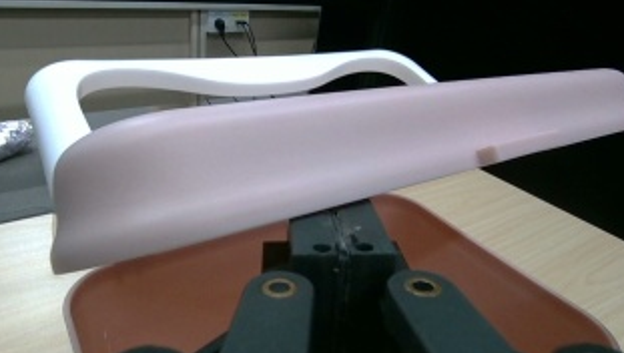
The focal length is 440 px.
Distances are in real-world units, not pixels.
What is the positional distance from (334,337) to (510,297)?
0.198m

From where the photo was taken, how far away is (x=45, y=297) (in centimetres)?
34.1

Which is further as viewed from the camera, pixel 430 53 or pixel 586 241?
pixel 430 53

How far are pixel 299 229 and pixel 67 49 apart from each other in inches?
59.84

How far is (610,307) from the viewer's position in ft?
1.369

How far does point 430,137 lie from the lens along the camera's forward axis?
0.119m

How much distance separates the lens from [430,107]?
0.119 m

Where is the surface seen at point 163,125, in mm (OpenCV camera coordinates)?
(-28, -10, 81)

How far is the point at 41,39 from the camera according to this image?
4.212 ft

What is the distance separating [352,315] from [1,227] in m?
0.458

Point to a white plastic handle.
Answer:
(195,77)

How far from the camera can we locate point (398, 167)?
11.0 cm

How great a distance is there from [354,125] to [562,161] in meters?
1.120

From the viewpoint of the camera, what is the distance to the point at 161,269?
22.9cm

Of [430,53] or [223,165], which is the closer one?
[223,165]

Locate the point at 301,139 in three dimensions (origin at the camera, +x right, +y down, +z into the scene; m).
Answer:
(-0.002, -0.008, 0.093)

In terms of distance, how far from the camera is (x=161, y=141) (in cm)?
8.0

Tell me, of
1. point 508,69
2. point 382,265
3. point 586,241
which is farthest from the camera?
point 508,69
